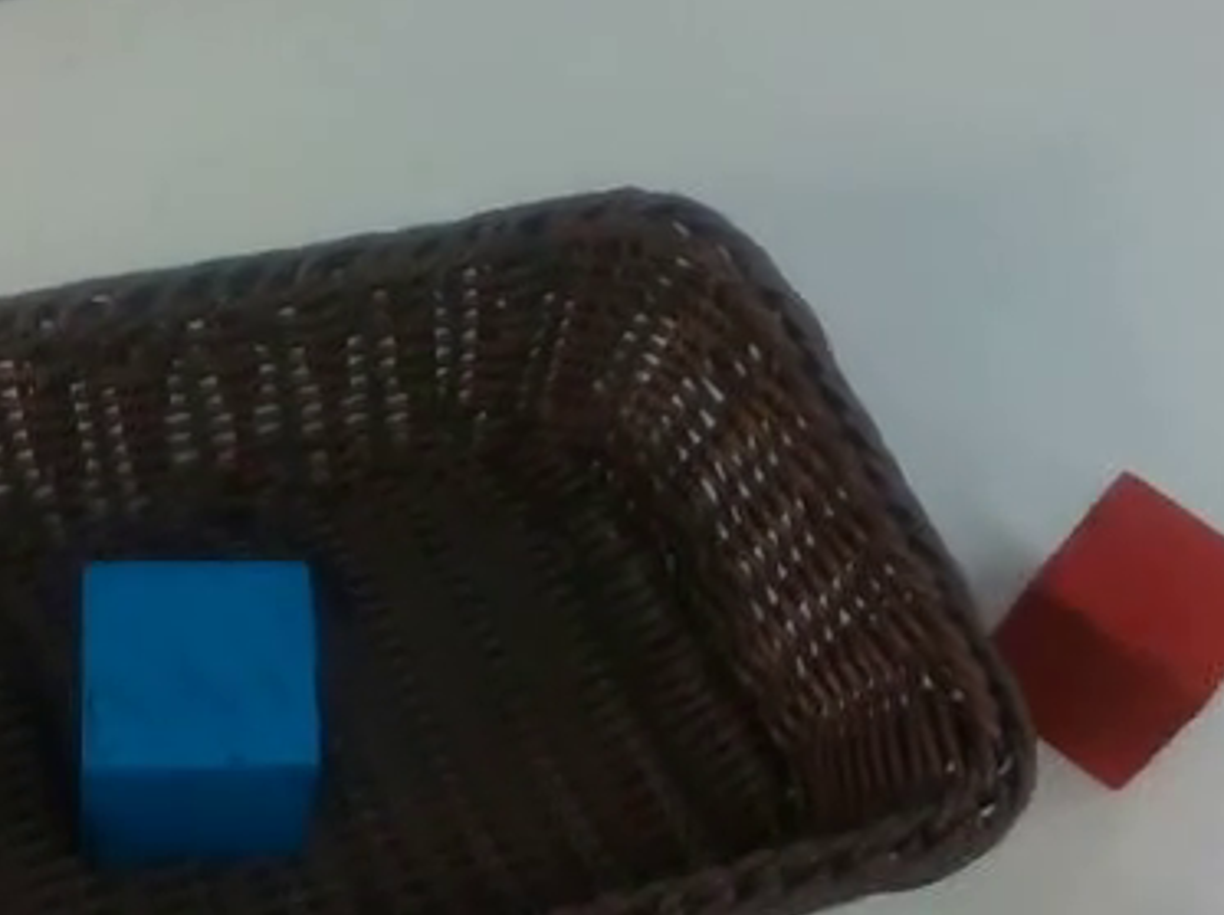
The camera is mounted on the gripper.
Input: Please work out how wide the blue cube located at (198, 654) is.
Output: About 4.9 centimetres across.
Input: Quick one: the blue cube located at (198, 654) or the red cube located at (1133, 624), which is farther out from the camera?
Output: The red cube, by depth.
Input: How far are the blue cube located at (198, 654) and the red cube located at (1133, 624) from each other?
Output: That's roughly 22.9 centimetres.
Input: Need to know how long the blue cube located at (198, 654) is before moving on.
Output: I'd put the blue cube located at (198, 654) at 6.9 centimetres.
